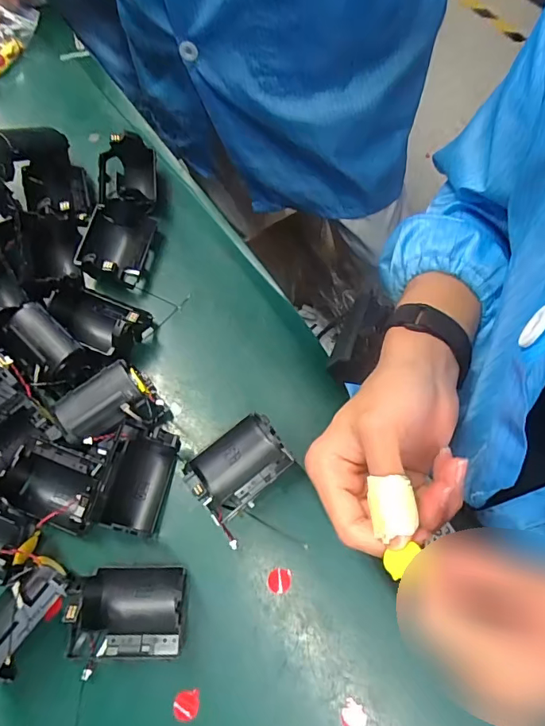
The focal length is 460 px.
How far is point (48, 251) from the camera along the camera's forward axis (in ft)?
1.37

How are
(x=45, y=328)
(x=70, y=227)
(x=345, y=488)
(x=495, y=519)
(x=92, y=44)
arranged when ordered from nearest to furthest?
(x=345, y=488)
(x=495, y=519)
(x=45, y=328)
(x=70, y=227)
(x=92, y=44)

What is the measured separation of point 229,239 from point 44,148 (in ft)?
0.65

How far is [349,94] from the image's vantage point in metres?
0.52

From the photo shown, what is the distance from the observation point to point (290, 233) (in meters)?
0.89

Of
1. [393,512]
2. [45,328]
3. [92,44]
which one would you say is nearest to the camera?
[393,512]

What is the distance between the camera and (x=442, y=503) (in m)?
0.25

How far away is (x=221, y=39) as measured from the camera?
486mm

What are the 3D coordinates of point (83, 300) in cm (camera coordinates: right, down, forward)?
(-16.4, -5.4, 39.9)

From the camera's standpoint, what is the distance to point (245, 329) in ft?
1.34

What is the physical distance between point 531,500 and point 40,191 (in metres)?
0.50

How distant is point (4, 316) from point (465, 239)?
0.36 m

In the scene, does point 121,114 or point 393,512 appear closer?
point 393,512

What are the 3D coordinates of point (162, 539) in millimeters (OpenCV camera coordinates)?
(-82, 131, 341)

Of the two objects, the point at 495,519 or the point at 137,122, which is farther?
the point at 137,122

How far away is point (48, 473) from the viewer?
34.7 centimetres

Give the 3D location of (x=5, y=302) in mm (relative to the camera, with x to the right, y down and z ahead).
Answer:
(-229, -52, 395)

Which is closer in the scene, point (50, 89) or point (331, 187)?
point (50, 89)

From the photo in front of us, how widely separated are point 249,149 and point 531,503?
522 millimetres

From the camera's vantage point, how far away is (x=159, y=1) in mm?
480

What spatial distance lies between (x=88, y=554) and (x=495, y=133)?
41.6 cm

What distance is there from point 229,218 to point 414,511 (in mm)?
860

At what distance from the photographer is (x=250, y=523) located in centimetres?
34.1
